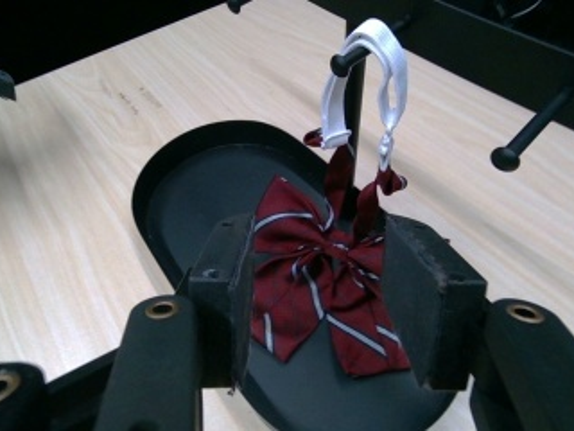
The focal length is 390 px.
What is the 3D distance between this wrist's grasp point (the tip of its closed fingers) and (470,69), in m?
0.100

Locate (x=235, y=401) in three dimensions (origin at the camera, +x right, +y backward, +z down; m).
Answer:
(-0.032, -0.246, 0.118)

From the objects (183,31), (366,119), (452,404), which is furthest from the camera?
(183,31)

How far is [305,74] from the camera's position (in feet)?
1.503

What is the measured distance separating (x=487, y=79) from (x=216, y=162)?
10.47 inches

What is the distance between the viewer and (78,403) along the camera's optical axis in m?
0.062

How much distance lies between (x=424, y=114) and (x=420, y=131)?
29 mm

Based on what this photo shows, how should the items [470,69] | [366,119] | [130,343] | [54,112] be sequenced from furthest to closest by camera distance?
[54,112] > [366,119] > [470,69] > [130,343]

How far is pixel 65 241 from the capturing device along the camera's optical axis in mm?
330

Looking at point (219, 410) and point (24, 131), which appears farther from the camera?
point (24, 131)

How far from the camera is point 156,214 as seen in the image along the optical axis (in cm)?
33.9

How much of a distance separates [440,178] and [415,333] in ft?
0.961

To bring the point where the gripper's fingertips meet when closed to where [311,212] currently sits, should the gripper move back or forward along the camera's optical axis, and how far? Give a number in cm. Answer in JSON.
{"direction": "forward", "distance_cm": 15.4}

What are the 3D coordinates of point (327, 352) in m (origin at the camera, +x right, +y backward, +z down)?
(0.027, -0.259, 0.091)

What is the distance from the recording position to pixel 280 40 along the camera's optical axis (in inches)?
20.03

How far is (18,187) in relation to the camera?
37.3 cm

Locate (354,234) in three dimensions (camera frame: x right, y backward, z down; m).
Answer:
(0.043, -0.253, 0.012)

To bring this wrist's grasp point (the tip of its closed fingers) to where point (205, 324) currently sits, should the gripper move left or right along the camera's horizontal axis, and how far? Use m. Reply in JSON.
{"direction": "left", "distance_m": 0.022}

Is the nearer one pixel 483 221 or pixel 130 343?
pixel 130 343

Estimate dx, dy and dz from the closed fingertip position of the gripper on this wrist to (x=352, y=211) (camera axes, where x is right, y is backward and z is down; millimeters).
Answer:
(45, -202, -10)

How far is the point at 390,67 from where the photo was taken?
0.495ft

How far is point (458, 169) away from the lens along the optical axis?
354 millimetres

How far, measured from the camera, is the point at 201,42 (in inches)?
20.44

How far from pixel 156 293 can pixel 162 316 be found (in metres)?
0.245

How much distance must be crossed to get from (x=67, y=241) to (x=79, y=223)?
1.9 centimetres

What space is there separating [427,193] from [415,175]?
22mm

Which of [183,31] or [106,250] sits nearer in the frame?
[106,250]
